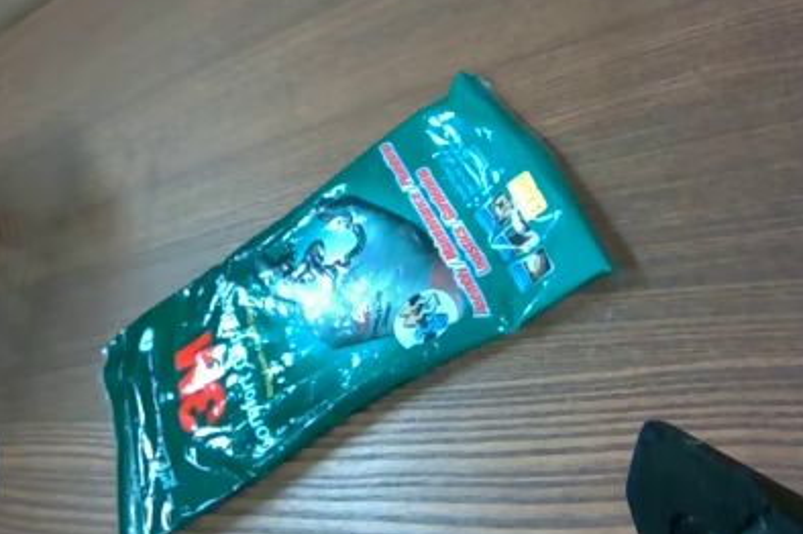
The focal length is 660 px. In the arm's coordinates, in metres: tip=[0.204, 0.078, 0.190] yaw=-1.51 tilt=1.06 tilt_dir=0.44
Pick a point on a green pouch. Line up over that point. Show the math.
Green pouch: at (433, 249)
Where the gripper would land: (616, 532)
Gap right in the image: about -0.055 m
Gap up in the image: about 0.126 m
Image right, in the arm's axes = (cos(yaw), sin(yaw)) = (cos(-1.51), sin(-1.51)) = (0.061, -0.998)
Image up, in the arm's axes = (-sin(yaw), cos(yaw)) = (0.998, 0.061)
Move = gap right * image right + gap up * image up = -0.055 * (0.061, -0.998) + 0.126 * (0.998, 0.061) = (0.122, 0.063) m
Target = tip + move = (0.204, 0.078) + (0.122, 0.063) = (0.326, 0.141) m
Length of the move = sqrt(0.122^2 + 0.063^2) = 0.137 m
Lined up before the move (within 0.02 m)? 0.137 >= 0.02, so no
